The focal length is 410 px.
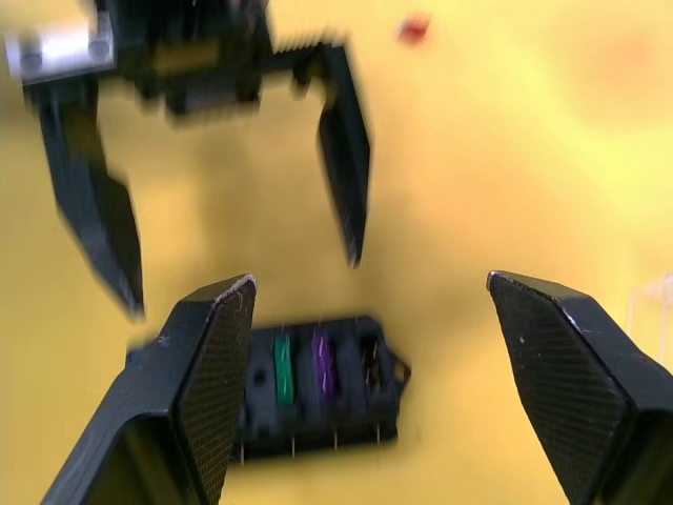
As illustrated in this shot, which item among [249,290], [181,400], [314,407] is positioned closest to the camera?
[181,400]

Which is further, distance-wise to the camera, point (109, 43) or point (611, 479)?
point (109, 43)

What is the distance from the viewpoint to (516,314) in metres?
0.09

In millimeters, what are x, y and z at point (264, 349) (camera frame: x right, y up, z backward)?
(-26, -37, -152)

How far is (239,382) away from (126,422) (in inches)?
1.28

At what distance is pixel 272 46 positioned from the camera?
0.14 m

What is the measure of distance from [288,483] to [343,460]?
0.86 inches

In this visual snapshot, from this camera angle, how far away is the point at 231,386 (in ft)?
0.27

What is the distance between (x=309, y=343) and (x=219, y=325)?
0.08m

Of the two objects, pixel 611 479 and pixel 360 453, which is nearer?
pixel 611 479

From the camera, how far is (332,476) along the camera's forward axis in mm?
154

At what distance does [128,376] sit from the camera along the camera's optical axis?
0.06m

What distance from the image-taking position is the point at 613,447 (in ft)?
0.20

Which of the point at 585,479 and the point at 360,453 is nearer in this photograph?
the point at 585,479

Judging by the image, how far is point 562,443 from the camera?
73 millimetres

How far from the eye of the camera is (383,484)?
0.15 m

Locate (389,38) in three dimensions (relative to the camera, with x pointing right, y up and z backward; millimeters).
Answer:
(38, 148, -289)

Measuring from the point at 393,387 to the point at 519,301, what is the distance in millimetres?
71

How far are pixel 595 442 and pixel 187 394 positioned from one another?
6.3 centimetres

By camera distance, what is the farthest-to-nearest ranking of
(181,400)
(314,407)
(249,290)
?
(314,407) > (249,290) > (181,400)

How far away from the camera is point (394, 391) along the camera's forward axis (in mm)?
146

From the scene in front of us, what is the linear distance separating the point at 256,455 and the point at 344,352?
4.9 centimetres

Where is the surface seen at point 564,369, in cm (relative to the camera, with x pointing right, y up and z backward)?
(4.0, -2.1, -7.2)
